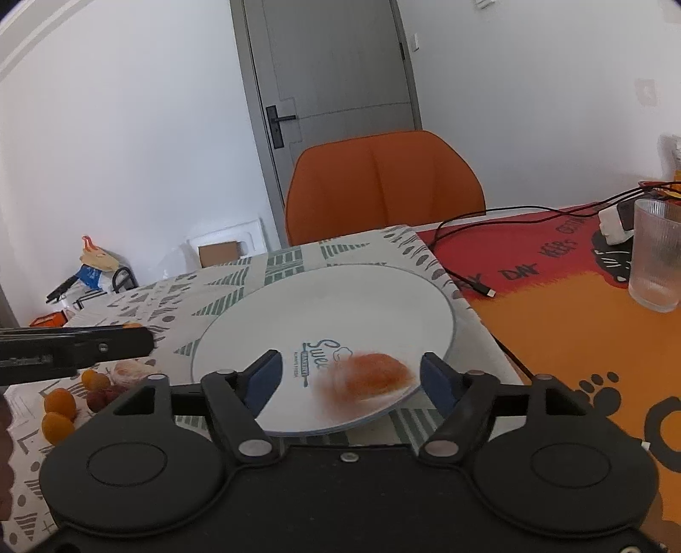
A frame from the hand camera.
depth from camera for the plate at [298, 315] approx. 30.5 cm
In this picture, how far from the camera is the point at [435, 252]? approx. 42.5 cm
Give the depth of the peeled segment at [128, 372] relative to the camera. approx. 25.0 cm
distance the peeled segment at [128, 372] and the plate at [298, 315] approx. 18.8 cm
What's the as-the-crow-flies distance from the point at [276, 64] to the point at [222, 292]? approx. 147.1 cm
